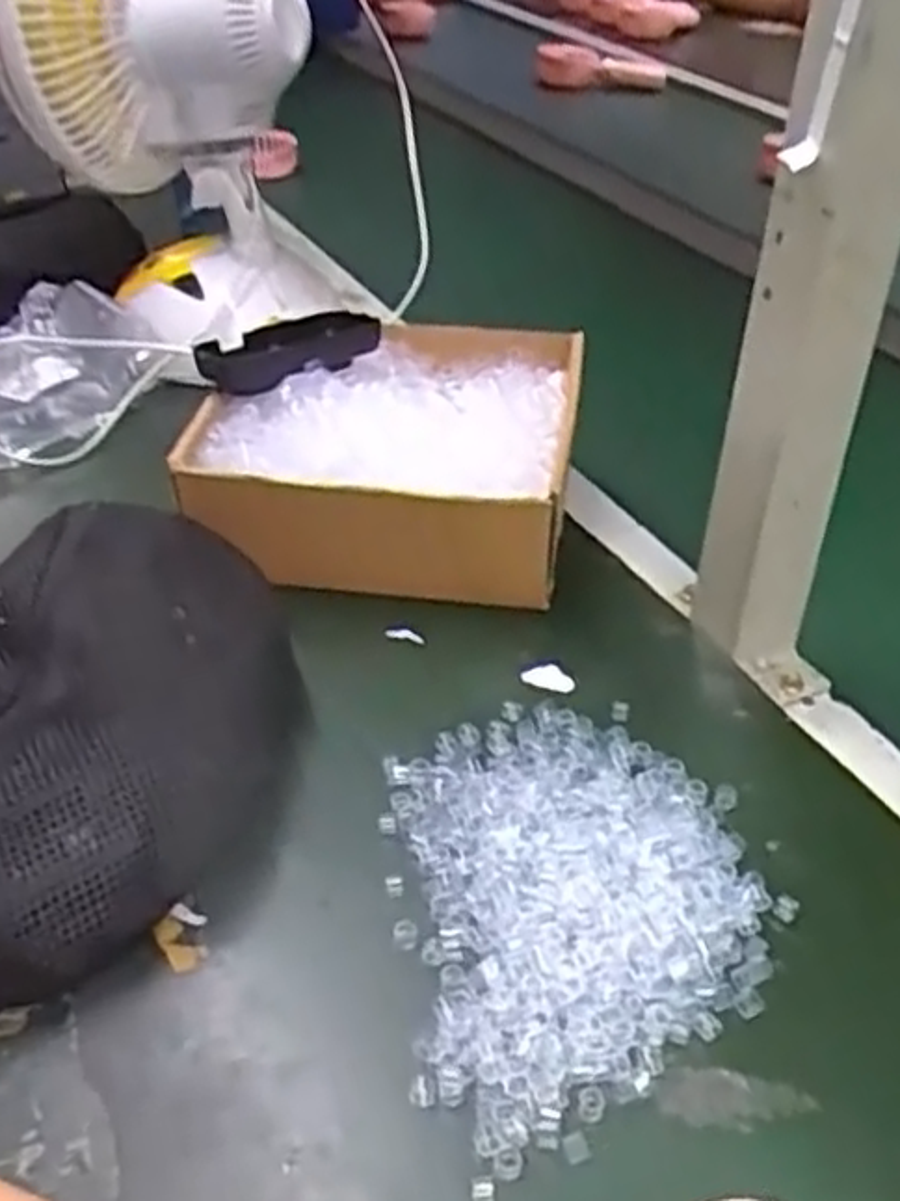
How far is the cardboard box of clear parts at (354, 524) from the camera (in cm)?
70.1
